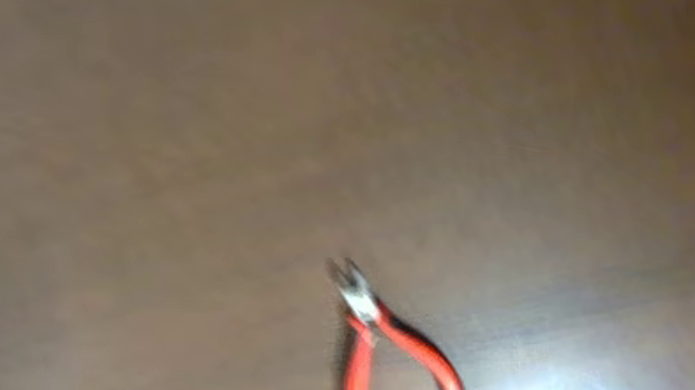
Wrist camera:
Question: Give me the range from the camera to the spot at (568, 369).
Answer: 34.3 centimetres

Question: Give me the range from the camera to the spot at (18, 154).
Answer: 32.9 centimetres

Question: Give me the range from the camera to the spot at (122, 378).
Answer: 33.5 centimetres

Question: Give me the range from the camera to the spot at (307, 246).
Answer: 33.6 centimetres

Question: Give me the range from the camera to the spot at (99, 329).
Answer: 33.3 centimetres

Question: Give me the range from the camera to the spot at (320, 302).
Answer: 33.7 centimetres

